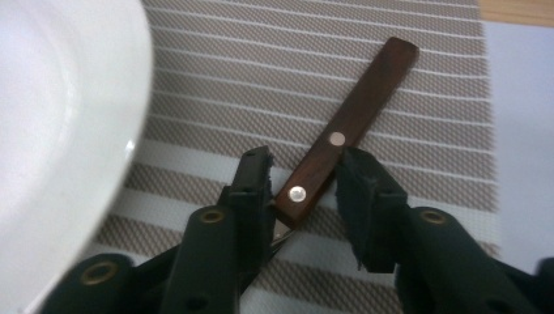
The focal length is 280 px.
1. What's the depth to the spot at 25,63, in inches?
roughly 5.1 in
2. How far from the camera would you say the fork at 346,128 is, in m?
roughly 0.103 m
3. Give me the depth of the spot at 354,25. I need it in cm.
roughly 14.6 cm
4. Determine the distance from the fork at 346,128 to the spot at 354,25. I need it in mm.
roughly 74 mm
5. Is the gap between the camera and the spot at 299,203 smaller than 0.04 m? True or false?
false
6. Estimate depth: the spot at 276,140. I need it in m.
roughly 0.121 m
